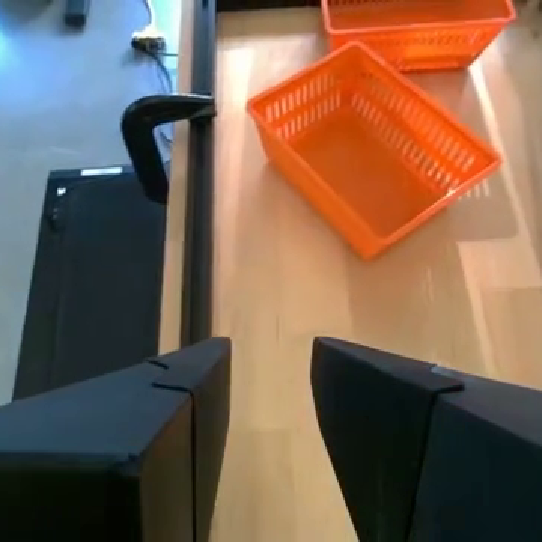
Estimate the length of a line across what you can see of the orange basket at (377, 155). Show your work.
Physical span ≈ 11.9 cm
Edge pixels: (307, 199), (418, 90)
Apparent span = √((418 - 307)² + (199 - 90)²) = 156 px
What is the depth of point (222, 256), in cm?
39.3
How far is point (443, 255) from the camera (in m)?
0.377
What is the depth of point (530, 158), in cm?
40.7
